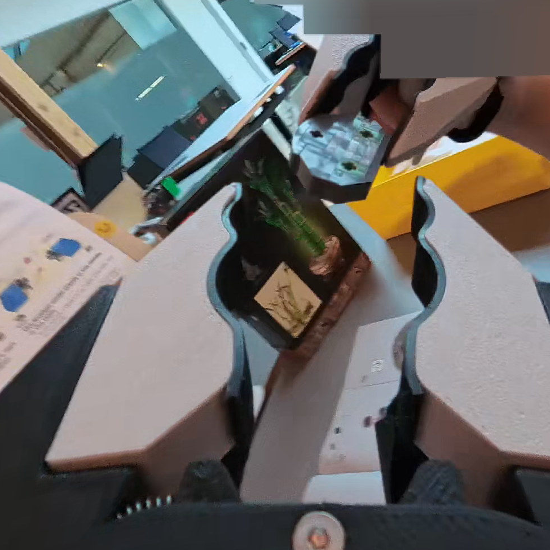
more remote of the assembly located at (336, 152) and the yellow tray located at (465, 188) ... The yellow tray.
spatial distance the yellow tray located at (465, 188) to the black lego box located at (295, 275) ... 0.256 meters.
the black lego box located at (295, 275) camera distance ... 0.621 meters.
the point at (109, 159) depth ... 2.012 meters.
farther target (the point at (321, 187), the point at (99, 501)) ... The point at (321, 187).
